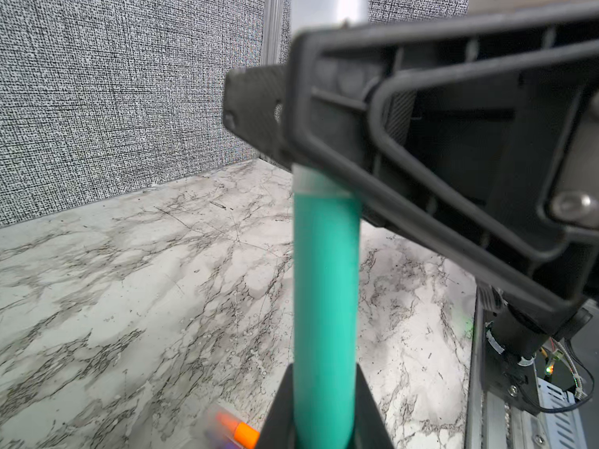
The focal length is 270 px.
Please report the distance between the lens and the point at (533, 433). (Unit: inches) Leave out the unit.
11.8

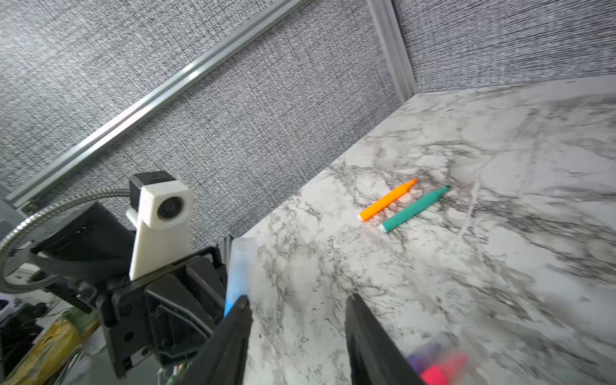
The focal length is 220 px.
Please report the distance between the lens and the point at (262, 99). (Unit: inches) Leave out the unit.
23.8

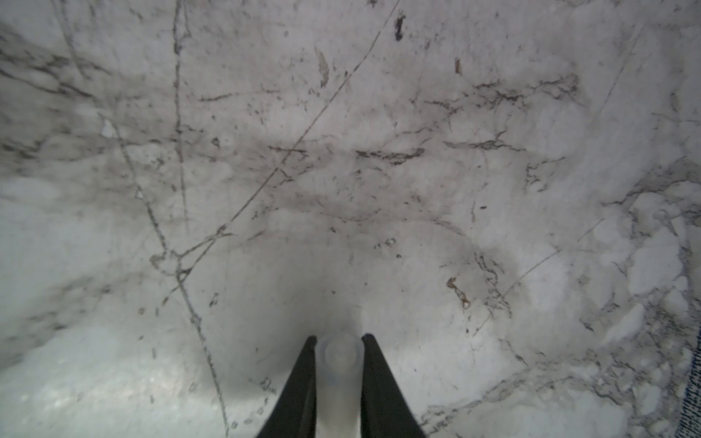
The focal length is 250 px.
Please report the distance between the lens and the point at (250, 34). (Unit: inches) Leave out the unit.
3.1

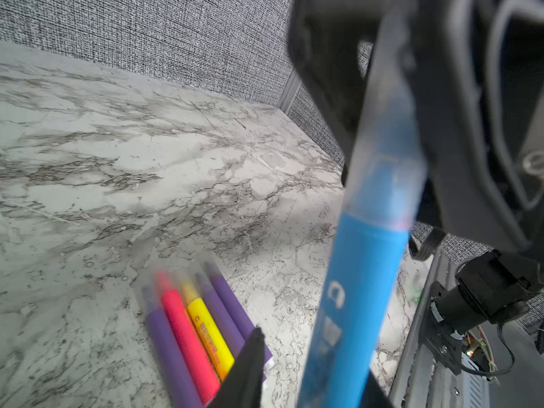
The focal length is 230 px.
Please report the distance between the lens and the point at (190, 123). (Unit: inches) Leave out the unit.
19.0

